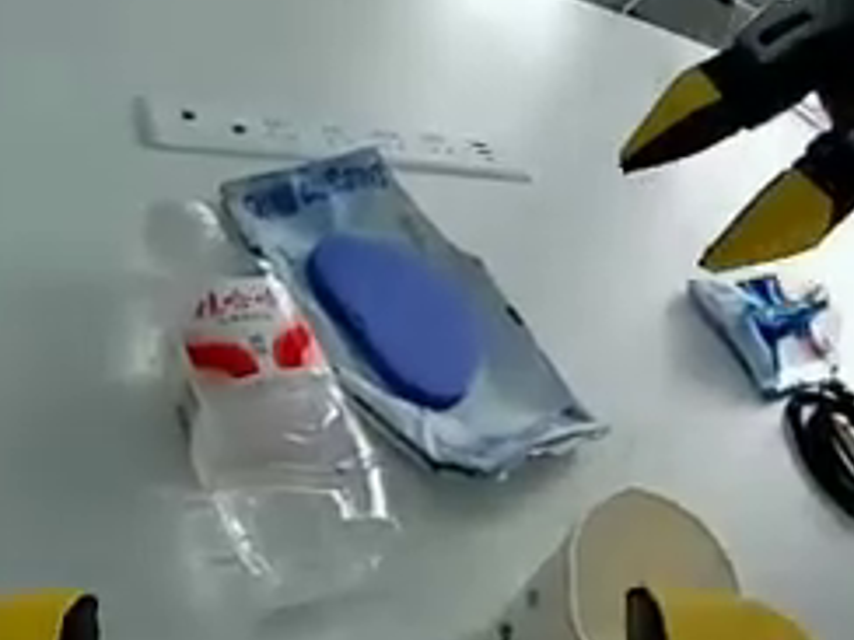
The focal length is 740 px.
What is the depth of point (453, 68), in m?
0.687
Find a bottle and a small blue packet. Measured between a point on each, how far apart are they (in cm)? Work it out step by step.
Bottle: at (285, 463), depth ~ 23.3 cm
Small blue packet: at (519, 410), depth ~ 34.9 cm
Gap in the image plane ~ 10.1 cm
Depth gap = 34.9 - 23.3 = 11.6 cm
Straight-line distance = sqrt(gap in the image plane**2 + depth gap**2) = sqrt(10.1**2 + 11.6**2) = 15.4 cm
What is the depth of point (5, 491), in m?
0.233
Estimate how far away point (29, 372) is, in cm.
27.6
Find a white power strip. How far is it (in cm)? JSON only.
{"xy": [176, 124], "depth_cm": 44.8}
